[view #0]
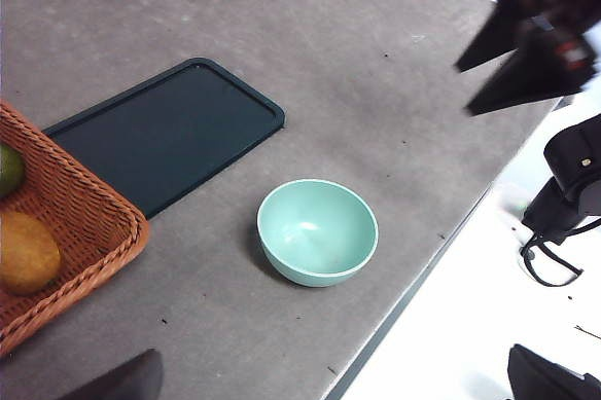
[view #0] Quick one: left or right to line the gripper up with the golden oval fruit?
left
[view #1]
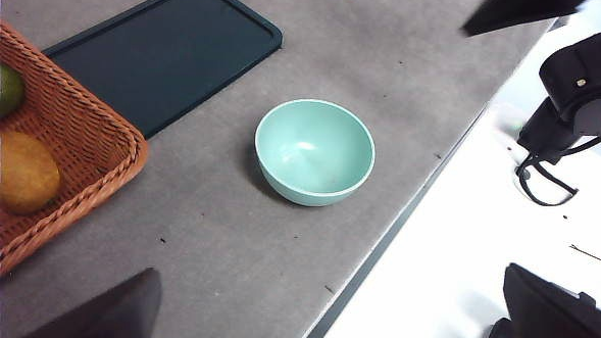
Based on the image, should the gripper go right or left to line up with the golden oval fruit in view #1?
left
